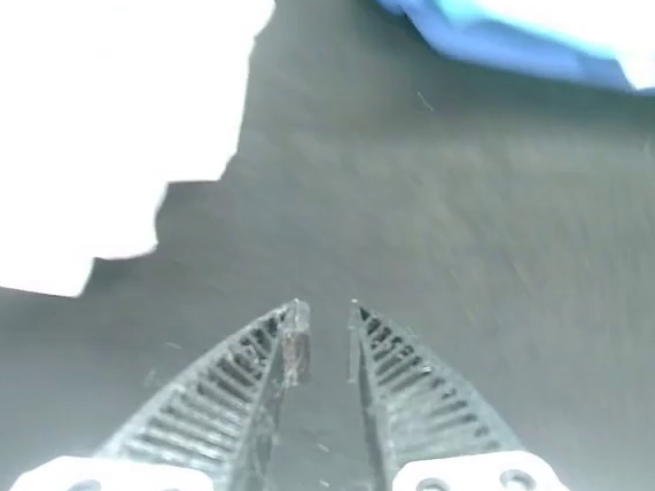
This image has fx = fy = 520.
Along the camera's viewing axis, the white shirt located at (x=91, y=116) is 20.1 centimetres out.
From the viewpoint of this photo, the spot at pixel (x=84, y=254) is 19.8 centimetres away.
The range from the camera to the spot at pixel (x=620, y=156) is 21.2 centimetres.
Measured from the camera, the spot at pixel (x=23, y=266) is 19.6 centimetres away.
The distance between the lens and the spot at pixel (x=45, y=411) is 19.4 centimetres.
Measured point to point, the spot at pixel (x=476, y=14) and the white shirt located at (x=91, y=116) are 14.8 centimetres apart.
